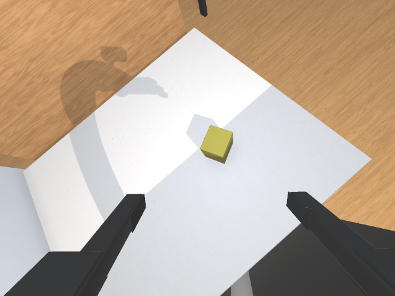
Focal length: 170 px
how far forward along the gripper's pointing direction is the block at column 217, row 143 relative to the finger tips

Close to 0.272 meters.

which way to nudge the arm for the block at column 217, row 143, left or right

Right, I think.

